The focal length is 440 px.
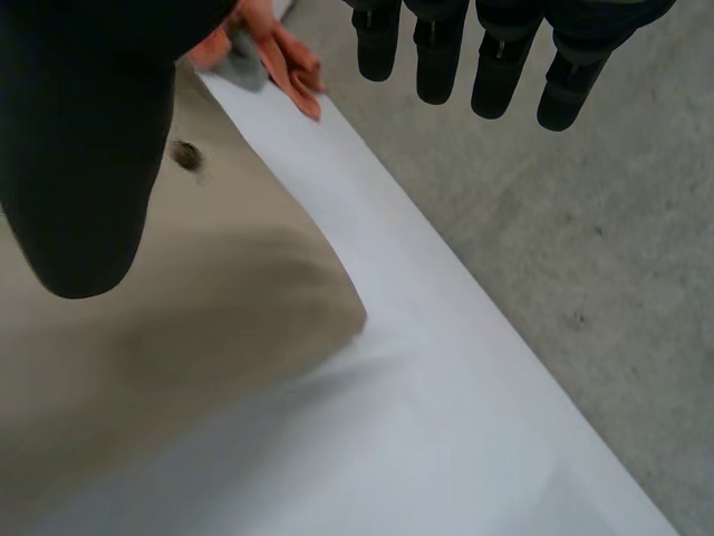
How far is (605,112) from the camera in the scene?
1.835 feet

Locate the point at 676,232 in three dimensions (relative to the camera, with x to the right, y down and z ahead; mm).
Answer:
(382, -37, 514)

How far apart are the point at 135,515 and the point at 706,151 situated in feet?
2.08

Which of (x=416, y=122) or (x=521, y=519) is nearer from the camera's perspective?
(x=521, y=519)

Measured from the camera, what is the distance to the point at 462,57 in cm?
66.9

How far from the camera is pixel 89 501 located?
0.488 feet

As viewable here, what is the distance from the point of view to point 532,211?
0.61 m

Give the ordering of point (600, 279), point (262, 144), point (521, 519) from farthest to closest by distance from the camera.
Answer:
point (600, 279)
point (262, 144)
point (521, 519)

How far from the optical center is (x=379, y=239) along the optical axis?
0.49 m

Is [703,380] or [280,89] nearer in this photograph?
[703,380]

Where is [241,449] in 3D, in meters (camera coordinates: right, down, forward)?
(-0.051, 0.085, 0.200)

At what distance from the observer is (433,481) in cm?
27.3

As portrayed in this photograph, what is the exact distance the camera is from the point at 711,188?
49.7cm

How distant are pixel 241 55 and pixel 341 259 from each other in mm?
292

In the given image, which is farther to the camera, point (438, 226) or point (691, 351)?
point (438, 226)

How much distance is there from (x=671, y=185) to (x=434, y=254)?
29.1 centimetres

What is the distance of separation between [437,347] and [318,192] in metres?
0.20

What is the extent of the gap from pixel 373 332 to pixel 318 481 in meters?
0.14

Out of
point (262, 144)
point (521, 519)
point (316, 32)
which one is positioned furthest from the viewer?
point (316, 32)

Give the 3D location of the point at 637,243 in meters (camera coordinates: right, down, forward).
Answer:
(0.350, -0.025, 0.537)

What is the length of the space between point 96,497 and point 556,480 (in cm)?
37.2

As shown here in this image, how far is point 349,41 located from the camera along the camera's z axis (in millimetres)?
795

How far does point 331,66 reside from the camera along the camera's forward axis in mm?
818
